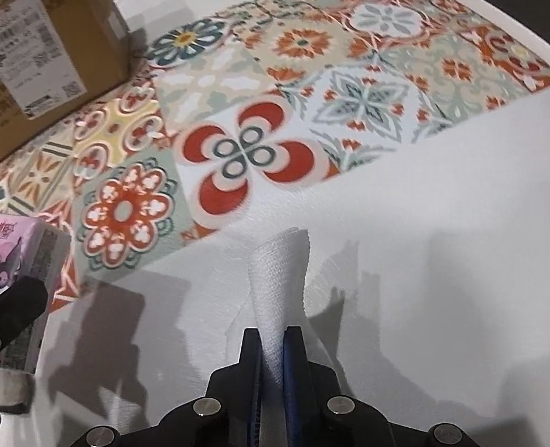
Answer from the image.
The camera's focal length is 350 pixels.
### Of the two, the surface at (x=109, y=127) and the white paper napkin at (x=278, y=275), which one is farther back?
surface at (x=109, y=127)

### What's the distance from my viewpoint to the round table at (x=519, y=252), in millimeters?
155

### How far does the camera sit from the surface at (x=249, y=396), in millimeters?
79

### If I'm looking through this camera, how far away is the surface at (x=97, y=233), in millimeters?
217

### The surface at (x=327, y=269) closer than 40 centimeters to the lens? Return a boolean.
true

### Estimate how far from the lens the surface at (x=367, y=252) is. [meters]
0.173

